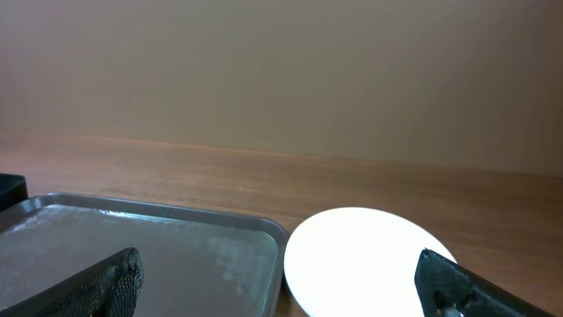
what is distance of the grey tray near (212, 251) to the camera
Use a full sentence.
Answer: From where the picture was taken, the grey tray is about 14.0 in away.
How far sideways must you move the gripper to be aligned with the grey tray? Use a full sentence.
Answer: Compared with the fingertips, the grey tray sits off to the side by 3.3 in left.
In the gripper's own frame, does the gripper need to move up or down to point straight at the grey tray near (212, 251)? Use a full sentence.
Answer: In gripper coordinates, the vertical direction toward the grey tray near (212, 251) is down.
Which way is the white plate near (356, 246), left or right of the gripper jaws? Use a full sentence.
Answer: Relative to my fingers, the white plate is on my right.
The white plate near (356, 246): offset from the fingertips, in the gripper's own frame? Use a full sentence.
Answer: The TCP reaches the white plate near (356, 246) after a tool-frame translation of 3.9 in right, 7.2 in down and 8.4 in forward.
